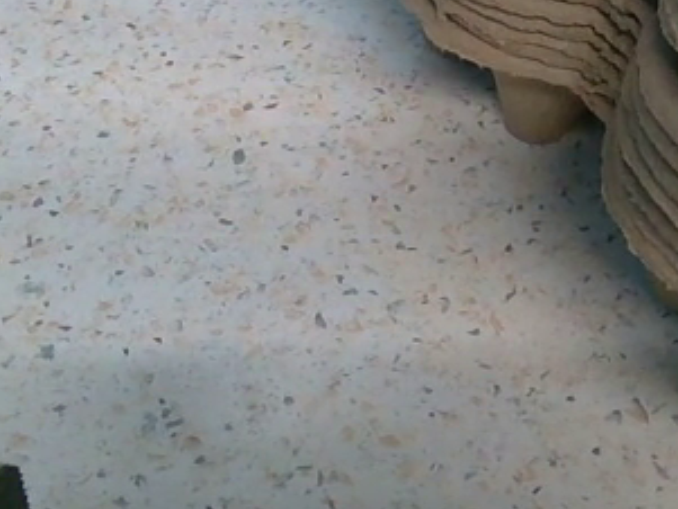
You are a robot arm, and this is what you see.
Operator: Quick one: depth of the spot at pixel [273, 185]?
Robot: 23.1 centimeters
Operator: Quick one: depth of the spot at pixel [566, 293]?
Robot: 20.7 centimeters
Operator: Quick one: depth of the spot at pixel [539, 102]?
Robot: 21.8 centimeters
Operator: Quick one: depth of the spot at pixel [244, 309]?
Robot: 20.8 centimeters
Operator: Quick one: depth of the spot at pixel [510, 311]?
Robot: 20.4 centimeters
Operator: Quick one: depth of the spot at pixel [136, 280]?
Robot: 21.4 centimeters
